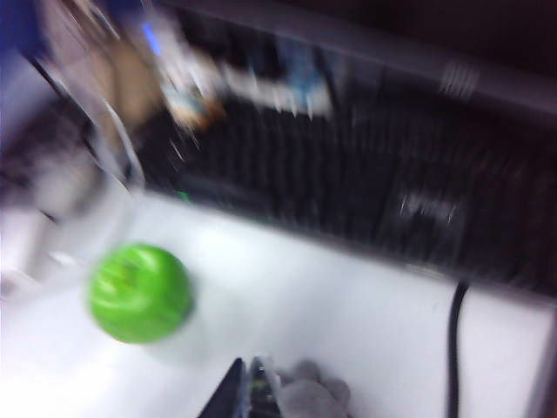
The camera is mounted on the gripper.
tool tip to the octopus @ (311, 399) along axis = 0.104 m
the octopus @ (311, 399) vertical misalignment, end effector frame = down 0.176 m
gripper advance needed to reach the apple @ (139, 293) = 0.164 m
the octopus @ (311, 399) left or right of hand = right
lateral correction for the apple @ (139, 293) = left
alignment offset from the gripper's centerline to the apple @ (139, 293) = left 0.106 m, then down 0.136 m
